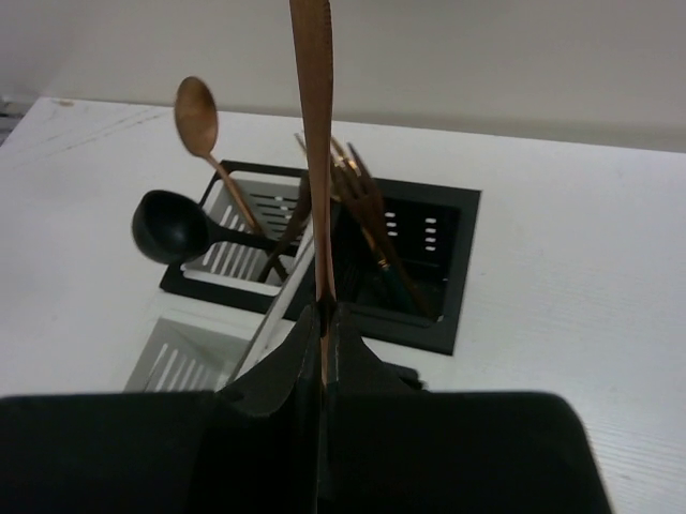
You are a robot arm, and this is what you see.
<question>Depth of the surface at (23, 240) from the viewer? Report lengths in mm.</question>
<answer>around 491 mm</answer>
<question>Depth of the surface at (33, 108) from the viewer? Report lengths in mm.</question>
<answer>around 608 mm</answer>
<question>Depth of the surface at (607, 164) from the viewer? Report lengths in mm.</question>
<answer>around 403 mm</answer>
<question>Depth of the surface at (551, 31) from the viewer? Report lengths in mm.</question>
<answer>around 343 mm</answer>
<question>Depth of the surface at (565, 349) from the viewer? Report lengths in mm.</question>
<answer>around 335 mm</answer>
<question>Depth of the surface at (474, 126) from the viewer? Report lengths in mm.</question>
<answer>around 454 mm</answer>
